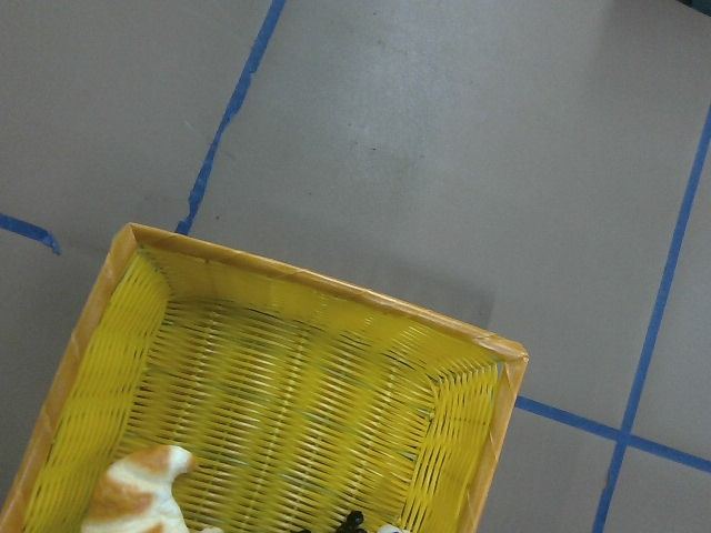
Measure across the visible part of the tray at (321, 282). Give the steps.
Actual size ≈ 28.1 cm
Edges: (57, 372), (485, 499)
Size in the image = √((485 - 57)² + (499 - 372)²) = 446 px
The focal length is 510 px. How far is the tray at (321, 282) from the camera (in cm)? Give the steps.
Depth = focal length · actual size / size in the image = 510 · 28.1 / 446 = 32.1 cm
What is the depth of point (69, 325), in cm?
37.2
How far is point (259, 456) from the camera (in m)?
0.377
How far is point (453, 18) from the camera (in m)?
0.445
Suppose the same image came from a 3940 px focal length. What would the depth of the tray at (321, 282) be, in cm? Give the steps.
Depth = focal length · actual size / size in the image = 3940 · 28.1 / 446 = 248.2 cm
